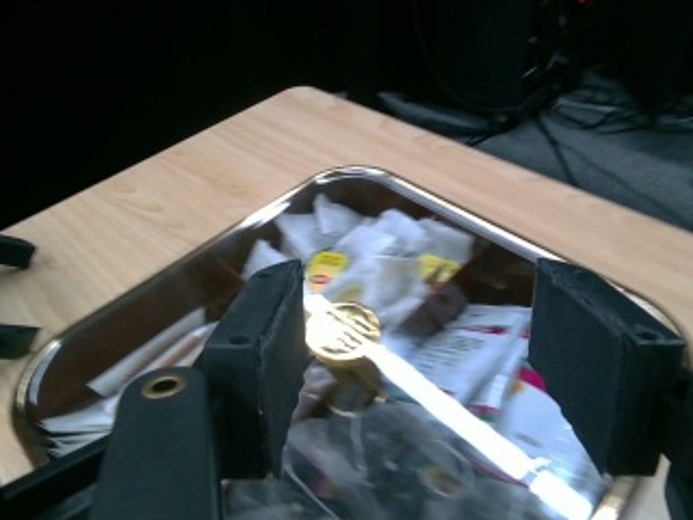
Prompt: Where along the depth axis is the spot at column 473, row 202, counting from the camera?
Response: 0.400 m.

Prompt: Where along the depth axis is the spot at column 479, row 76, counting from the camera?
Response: 1.493 m.

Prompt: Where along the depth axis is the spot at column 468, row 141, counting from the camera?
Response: 1.591 m.

